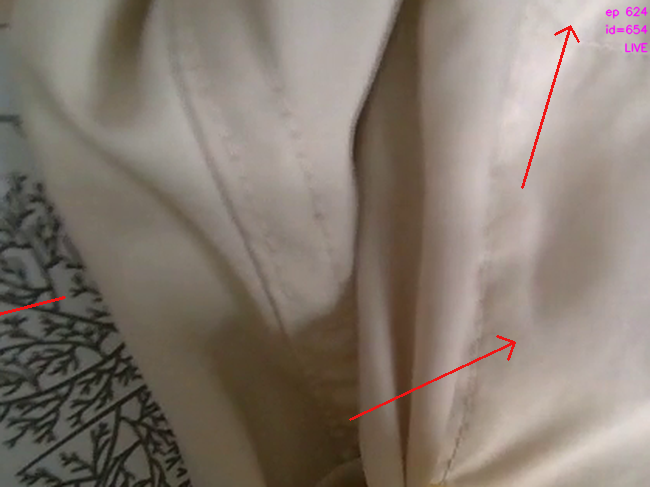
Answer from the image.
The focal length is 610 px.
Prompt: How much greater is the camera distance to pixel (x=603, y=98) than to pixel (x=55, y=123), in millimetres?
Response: approx. 21 mm

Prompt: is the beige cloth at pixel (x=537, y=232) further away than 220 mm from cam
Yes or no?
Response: no

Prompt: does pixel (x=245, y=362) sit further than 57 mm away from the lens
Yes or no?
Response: yes

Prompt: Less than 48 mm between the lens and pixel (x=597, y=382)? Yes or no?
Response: no

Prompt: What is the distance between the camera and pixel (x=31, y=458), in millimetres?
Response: approx. 77 mm

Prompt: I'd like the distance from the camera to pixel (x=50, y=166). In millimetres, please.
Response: approx. 80 mm

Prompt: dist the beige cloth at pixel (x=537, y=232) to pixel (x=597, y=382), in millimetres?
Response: approx. 28 mm

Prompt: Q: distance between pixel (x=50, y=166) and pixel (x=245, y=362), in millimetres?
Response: approx. 35 mm

